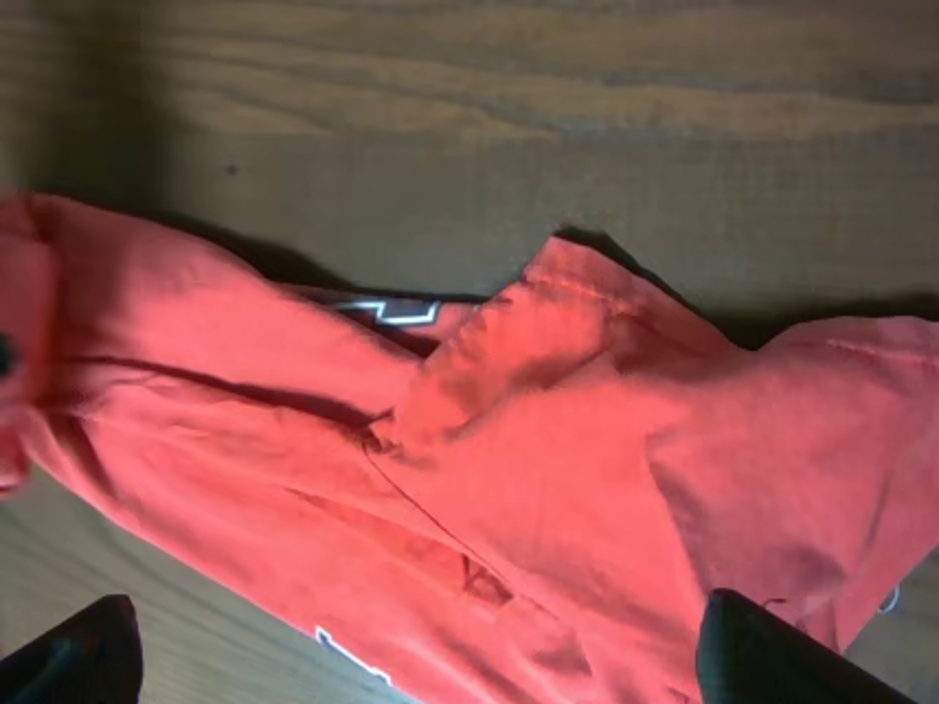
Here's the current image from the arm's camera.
My fingers vs the cloth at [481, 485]: how far apart, left to right in cm?
=> 2.5 right
Teleop check — nudging the hand 11cm forward, would it still be short of the cloth? Yes or no?
=> yes
